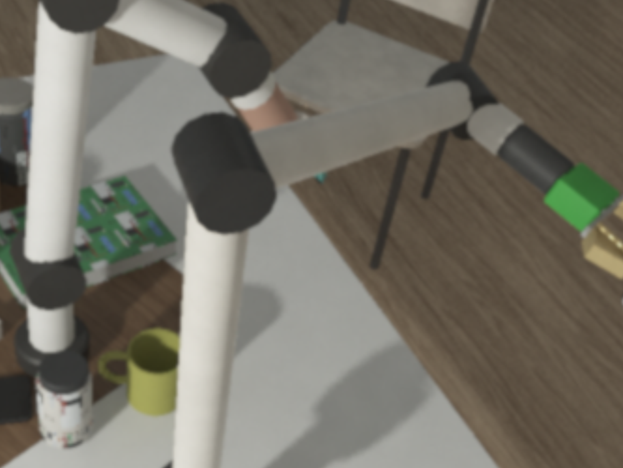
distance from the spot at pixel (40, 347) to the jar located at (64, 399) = 0.5 feet.
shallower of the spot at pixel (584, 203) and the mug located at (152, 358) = The spot at pixel (584, 203).
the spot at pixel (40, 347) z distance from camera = 4.1 feet.
